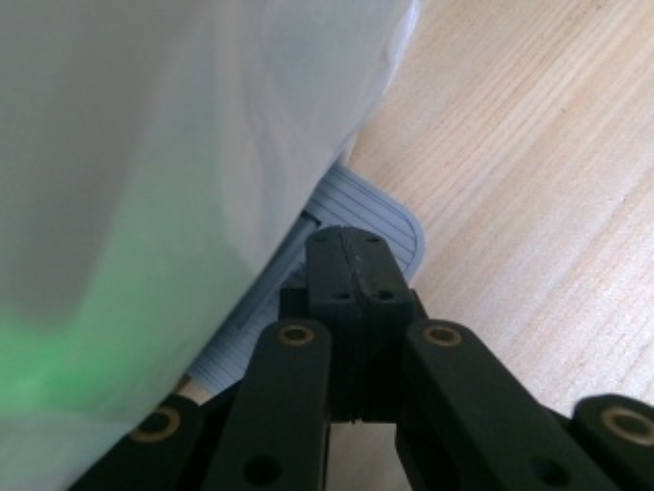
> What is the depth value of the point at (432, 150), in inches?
~5.5in
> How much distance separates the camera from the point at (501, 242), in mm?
~125mm
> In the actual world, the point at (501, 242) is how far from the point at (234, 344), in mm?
~77mm
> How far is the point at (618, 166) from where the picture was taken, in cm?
~12.8cm
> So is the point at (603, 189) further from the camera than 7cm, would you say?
yep
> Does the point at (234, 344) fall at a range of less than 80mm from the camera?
nope
